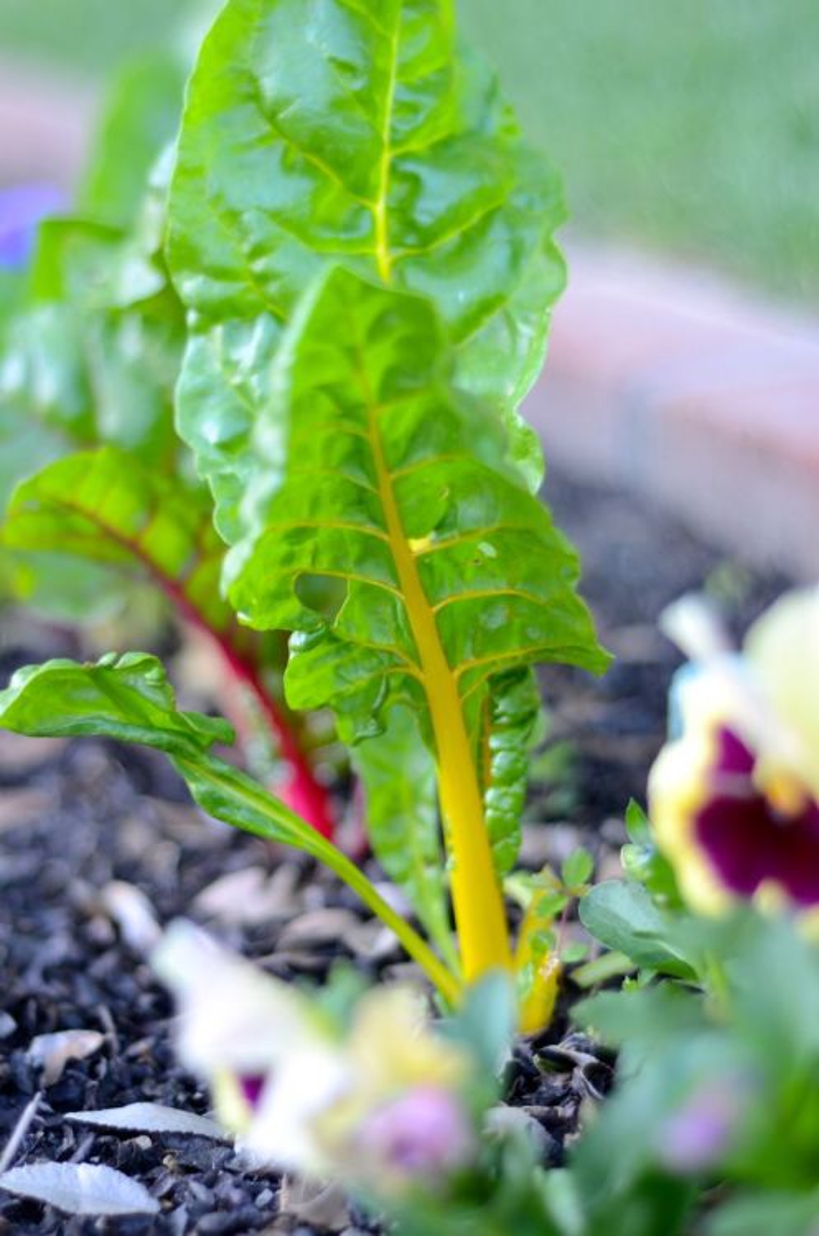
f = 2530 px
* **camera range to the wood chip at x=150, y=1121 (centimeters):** 58.0
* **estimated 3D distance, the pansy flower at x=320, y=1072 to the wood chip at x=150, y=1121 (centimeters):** 19.1
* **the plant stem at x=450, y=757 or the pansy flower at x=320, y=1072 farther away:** plant stem
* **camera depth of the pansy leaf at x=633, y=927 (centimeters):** 51.8
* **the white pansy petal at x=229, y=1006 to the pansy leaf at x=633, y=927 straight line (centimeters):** 13.5
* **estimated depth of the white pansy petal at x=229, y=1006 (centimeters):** 40.5
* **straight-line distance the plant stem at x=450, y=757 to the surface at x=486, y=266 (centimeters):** 11.3
